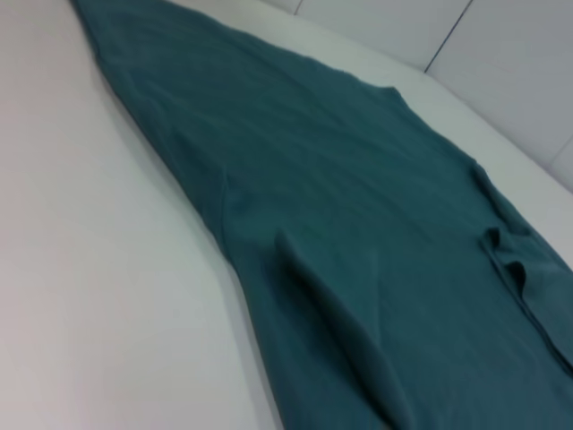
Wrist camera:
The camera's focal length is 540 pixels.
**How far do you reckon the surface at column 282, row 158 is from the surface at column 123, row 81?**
13.8 cm

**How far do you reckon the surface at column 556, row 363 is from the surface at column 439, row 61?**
97.1 cm

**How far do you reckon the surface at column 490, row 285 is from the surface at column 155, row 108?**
30.3 cm

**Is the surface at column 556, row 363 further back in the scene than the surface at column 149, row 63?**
no

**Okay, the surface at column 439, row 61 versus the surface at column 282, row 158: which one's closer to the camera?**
the surface at column 282, row 158

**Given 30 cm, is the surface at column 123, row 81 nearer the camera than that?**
no

